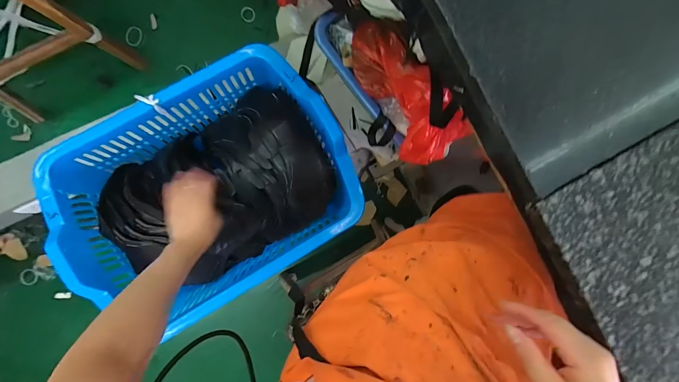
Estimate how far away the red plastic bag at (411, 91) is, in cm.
53.1
